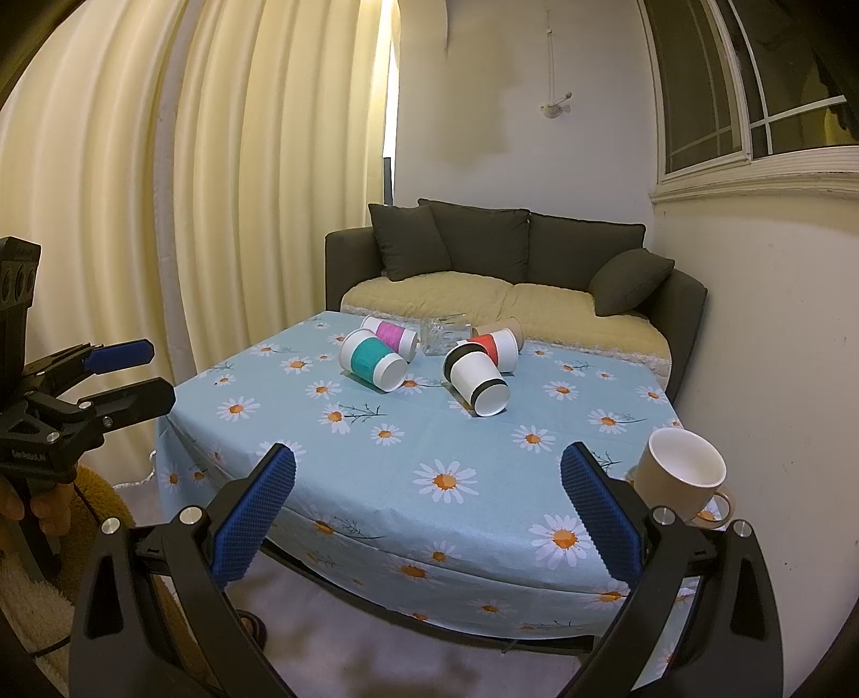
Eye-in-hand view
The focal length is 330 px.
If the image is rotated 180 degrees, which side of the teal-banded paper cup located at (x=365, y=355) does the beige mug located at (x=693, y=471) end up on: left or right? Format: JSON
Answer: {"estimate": "left"}
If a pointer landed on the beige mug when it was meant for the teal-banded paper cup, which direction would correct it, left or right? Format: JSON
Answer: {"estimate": "left"}
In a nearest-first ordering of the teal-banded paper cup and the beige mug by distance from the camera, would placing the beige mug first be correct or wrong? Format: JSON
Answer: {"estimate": "correct"}
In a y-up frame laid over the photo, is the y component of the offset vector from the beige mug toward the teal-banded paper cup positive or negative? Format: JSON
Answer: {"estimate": "positive"}
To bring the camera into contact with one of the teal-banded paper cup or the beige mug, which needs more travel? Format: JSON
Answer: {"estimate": "the teal-banded paper cup"}
